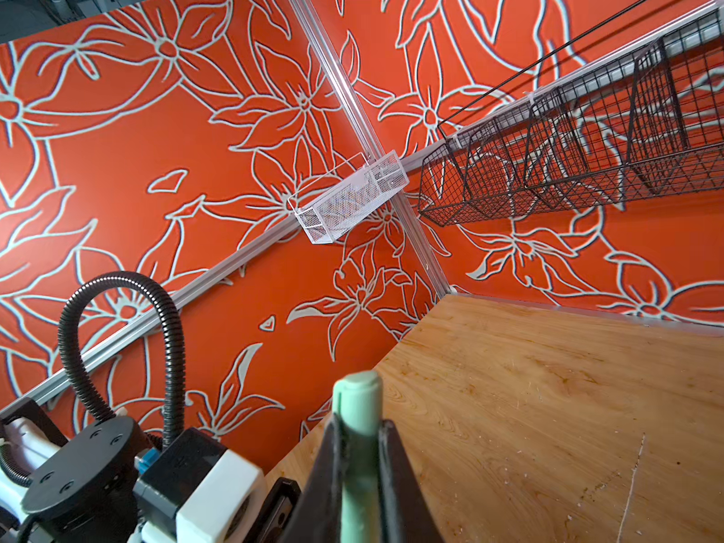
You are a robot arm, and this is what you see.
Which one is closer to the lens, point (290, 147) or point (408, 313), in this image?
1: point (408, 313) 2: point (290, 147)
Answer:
2
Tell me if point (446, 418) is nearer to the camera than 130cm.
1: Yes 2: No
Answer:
1
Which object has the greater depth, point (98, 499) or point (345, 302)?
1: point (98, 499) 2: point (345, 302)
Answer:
2
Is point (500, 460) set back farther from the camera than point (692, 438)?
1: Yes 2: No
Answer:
1
